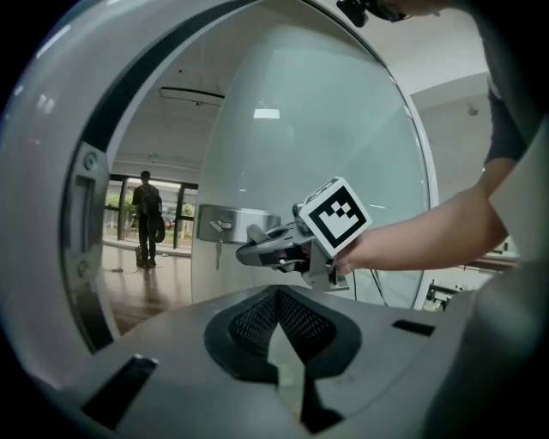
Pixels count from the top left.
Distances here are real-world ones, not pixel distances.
| point [175, 220] to point [202, 141] straight line | 2.14m |
| lens-to-point [177, 231] distance | 2.93m |
| viewer distance to point [173, 204] | 2.85m |
| point [189, 260]-point [178, 224] closer to camera | point [189, 260] |
| point [172, 177] depth value | 2.70m |
